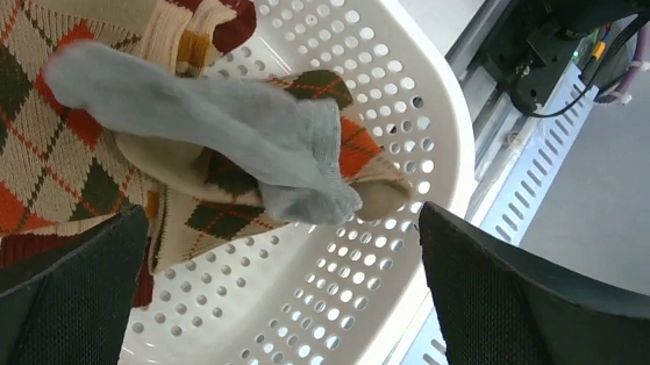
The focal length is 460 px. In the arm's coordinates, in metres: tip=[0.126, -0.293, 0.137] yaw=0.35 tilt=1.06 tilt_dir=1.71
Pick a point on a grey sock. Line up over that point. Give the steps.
Grey sock: pixel (281, 137)
Going straight down, the gripper lands at: (219, 217)
Gap right in the image ≈ 0.014 m
Gap up in the image ≈ 0.031 m
Image right, in the arm's axes = (cos(yaw), sin(yaw)) = (cos(0.35), sin(0.35)) = (0.939, 0.343)
Image up, in the arm's axes = (-sin(yaw), cos(yaw)) = (-0.343, 0.939)
Move = gap right * image right + gap up * image up = 0.014 * (0.939, 0.343) + 0.031 * (-0.343, 0.939) = (0.003, 0.034) m
New position = tip + move = (0.126, -0.293) + (0.003, 0.034) = (0.129, -0.259) m
Distance to move = sqrt(0.003^2 + 0.034^2) = 0.034 m
Lined up before the move (within 0.02 m)? 0.034 >= 0.02, so no
